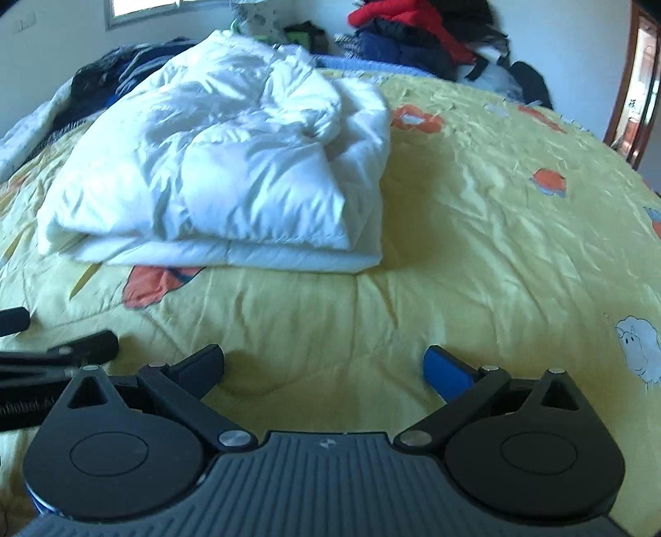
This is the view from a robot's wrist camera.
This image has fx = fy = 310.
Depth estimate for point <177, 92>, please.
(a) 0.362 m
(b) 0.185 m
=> b
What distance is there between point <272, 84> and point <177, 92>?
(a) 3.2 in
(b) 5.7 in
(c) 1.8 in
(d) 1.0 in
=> a
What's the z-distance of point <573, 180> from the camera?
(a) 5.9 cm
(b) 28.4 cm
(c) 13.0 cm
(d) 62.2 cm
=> b
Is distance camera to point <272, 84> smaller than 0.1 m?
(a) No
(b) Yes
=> a
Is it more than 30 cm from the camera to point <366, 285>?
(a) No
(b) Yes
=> a
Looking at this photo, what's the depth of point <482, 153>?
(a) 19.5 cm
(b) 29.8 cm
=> b
